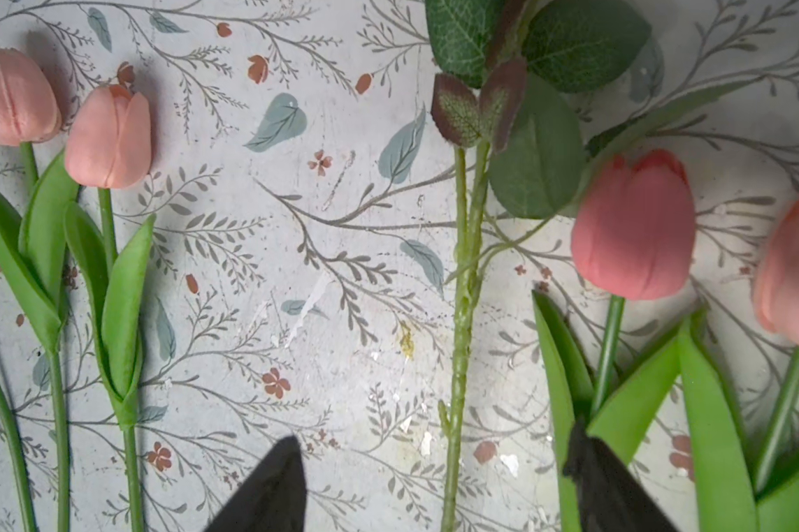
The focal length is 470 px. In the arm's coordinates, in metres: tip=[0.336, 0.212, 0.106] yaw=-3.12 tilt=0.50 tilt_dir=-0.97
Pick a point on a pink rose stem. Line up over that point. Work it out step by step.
Pink rose stem: pixel (464, 249)
Where the gripper would land: (519, 320)
Offset right in the picture ≈ -0.017 m
Offset up in the picture ≈ 0.029 m
Picture right, in the arm's axes = (cos(yaw), sin(yaw)) = (cos(-3.12), sin(-3.12)) = (-1.000, -0.022)
Picture up, in the arm's axes = (-sin(yaw), cos(yaw)) = (0.022, -1.000)
Move = offset right * picture right + offset up * picture up = -0.017 * (-1.000, -0.022) + 0.029 * (0.022, -1.000) = (0.018, -0.029) m
Goal = tip + move = (0.336, 0.212) + (0.018, -0.029) = (0.354, 0.183) m
Length of the move = sqrt(0.018^2 + (-0.029)^2) = 0.034 m
Lined up before moving (within 0.02 m)? 0.034 >= 0.02, so no
